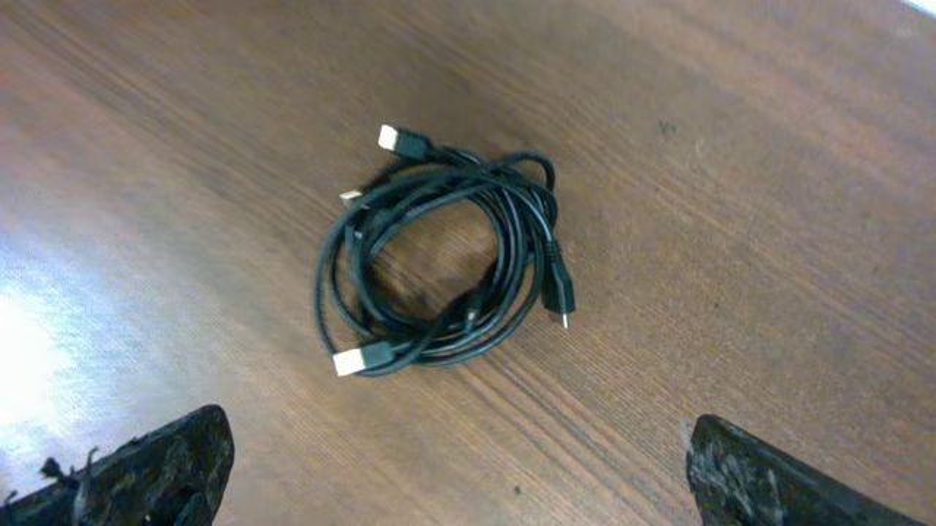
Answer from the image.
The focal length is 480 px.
[INFO] the small plug located at <375, 355> depth along approach from the gripper tips: 5.6 in.
[INFO] the small plug located at <375, 355> left-right relation to gripper: Left.
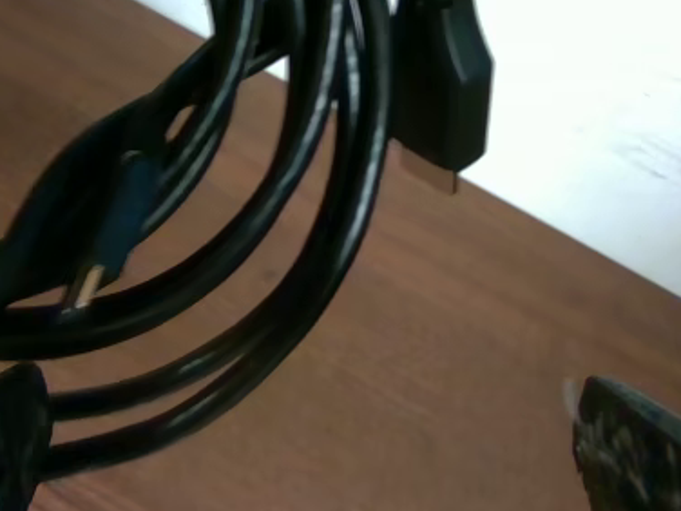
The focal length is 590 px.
[INFO] the small plug located at <441, 48> depth along approach from the gripper tips: 0.8 in.
[INFO] the small plug located at <441, 48> left-right relation to gripper: Right.
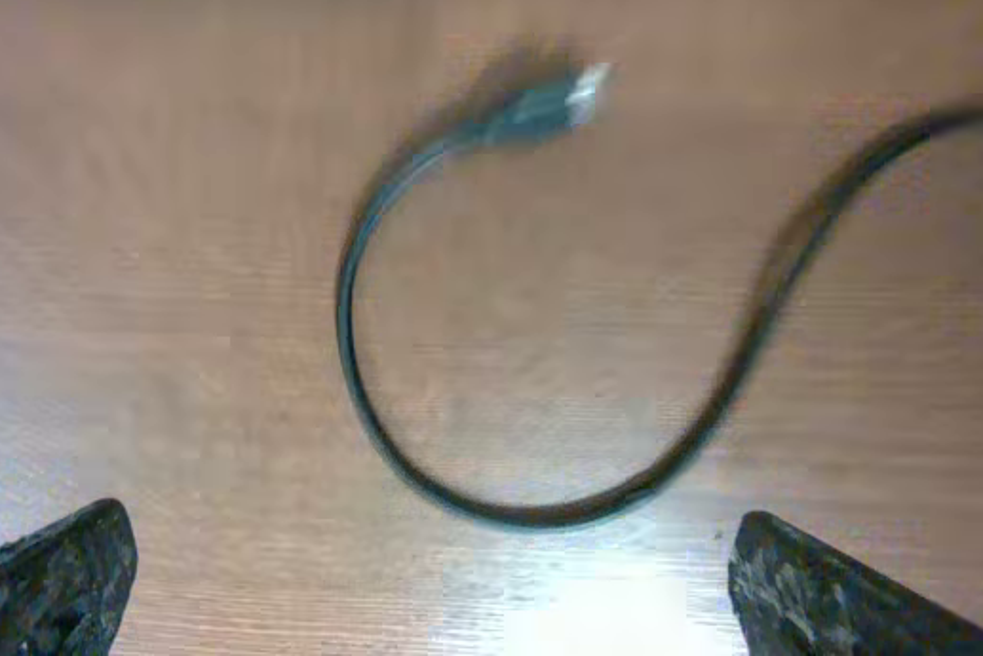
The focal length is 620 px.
[INFO] the small plug depth along approach from the gripper tips: 6.6 in.
[INFO] the small plug left-right relation to gripper: Right.
